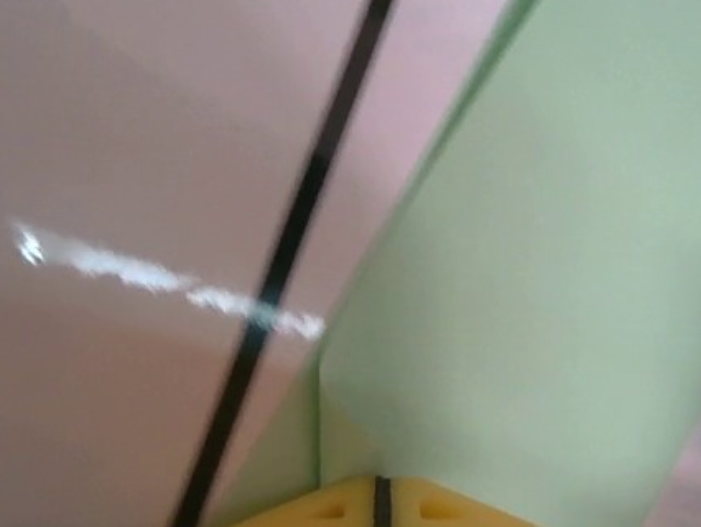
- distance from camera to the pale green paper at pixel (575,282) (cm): 11.1
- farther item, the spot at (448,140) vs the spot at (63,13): spot at (448,140)
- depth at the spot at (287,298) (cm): 8.0
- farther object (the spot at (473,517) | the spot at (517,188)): spot at (517,188)
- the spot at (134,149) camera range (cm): 6.7
